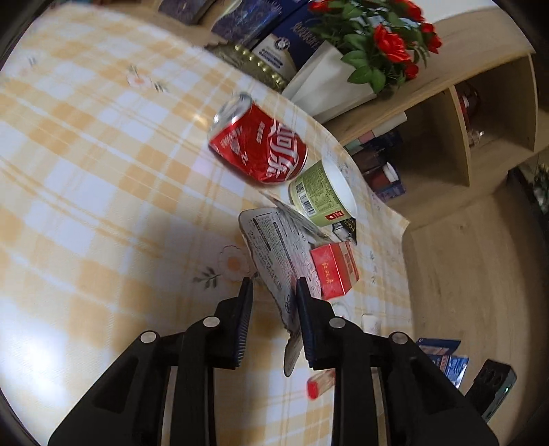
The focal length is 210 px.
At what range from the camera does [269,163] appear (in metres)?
0.200

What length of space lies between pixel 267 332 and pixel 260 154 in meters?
0.164

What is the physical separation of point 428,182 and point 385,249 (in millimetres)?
385

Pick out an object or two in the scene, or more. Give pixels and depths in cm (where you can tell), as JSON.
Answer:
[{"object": "checked tablecloth", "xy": [86, 192]}, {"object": "printed wrapper", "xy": [275, 254], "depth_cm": 13.5}, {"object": "crushed red can", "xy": [261, 148], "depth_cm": 20.1}, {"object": "green paper cup", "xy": [323, 192], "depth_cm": 22.7}]

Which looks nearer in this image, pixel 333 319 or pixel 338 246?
pixel 333 319

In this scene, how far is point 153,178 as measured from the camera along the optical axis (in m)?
0.142

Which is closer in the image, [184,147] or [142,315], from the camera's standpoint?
[142,315]

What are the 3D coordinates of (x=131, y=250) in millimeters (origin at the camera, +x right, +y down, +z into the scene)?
(-92, 15, 114)

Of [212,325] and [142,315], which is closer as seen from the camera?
[212,325]

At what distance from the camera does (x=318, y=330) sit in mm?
77

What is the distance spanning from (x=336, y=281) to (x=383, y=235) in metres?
0.394

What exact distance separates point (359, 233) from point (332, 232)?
0.116 m

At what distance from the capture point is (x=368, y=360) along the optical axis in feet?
0.180

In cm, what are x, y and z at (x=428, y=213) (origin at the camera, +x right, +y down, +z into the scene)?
(57.2, -5.4, 62.3)

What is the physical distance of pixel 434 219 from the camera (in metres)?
0.644

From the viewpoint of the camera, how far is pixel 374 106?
390mm

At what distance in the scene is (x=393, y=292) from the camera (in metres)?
0.439

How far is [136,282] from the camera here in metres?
0.110
